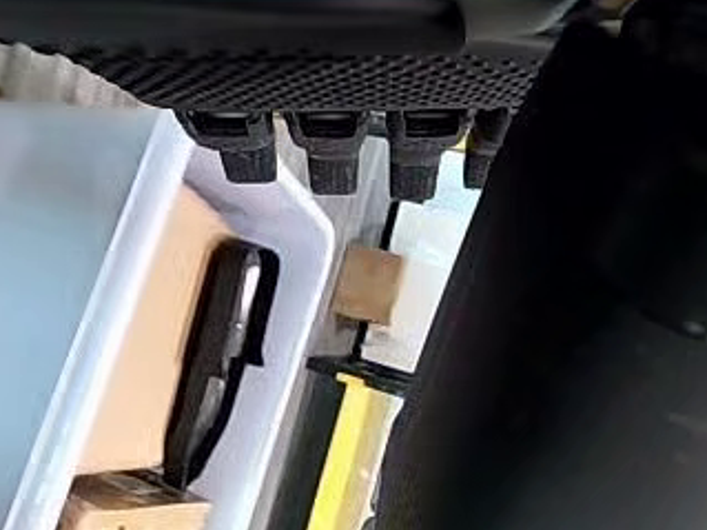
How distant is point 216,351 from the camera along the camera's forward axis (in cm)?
68.6

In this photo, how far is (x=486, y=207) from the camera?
0.201ft

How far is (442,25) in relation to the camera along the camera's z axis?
59 millimetres

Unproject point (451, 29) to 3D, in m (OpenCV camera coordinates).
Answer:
(0.009, -0.021, 0.060)

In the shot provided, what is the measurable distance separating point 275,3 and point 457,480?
1.83 inches

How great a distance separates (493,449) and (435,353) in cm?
1.1

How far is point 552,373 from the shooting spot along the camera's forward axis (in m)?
0.056

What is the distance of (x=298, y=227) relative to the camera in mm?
761

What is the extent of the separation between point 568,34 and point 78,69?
102.0 centimetres

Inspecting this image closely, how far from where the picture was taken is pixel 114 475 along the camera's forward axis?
2.164 ft

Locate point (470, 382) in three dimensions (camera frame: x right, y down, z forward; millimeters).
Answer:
(11, 11, 61)

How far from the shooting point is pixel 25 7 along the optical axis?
0.202 ft

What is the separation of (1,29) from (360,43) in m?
0.035

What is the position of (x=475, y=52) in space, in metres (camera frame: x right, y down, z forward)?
(0.013, -0.023, 0.071)

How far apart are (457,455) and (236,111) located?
0.069 meters

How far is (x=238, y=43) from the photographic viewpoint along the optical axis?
2.64 inches

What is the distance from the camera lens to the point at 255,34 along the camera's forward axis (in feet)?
0.210

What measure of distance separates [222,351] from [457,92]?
62.4 centimetres
